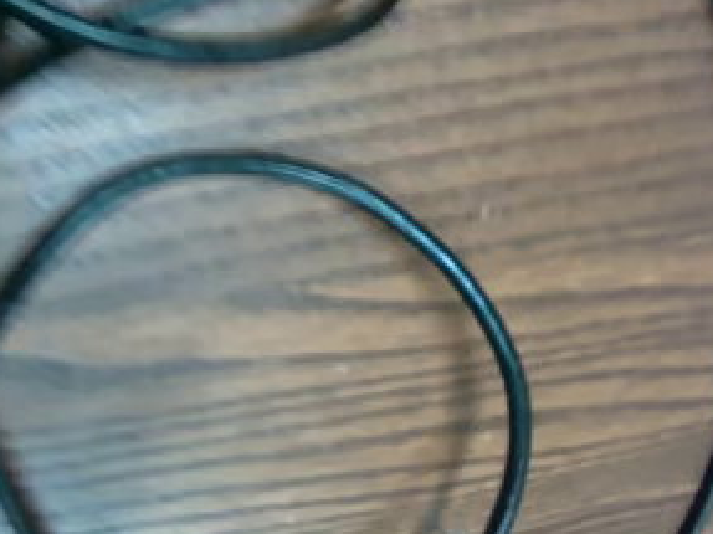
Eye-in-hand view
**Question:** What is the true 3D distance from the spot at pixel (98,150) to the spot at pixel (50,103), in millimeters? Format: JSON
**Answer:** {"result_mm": 12}

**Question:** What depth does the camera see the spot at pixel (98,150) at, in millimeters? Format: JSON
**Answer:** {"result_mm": 147}

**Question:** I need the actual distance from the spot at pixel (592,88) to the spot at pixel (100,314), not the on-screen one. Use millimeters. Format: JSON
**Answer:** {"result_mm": 123}

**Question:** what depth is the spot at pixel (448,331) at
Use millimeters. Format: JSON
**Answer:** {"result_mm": 196}

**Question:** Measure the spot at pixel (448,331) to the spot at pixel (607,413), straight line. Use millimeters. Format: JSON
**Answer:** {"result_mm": 58}

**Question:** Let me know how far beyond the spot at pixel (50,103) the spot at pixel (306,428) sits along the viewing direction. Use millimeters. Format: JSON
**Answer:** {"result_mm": 41}

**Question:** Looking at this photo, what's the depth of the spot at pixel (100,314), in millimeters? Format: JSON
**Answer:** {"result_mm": 153}

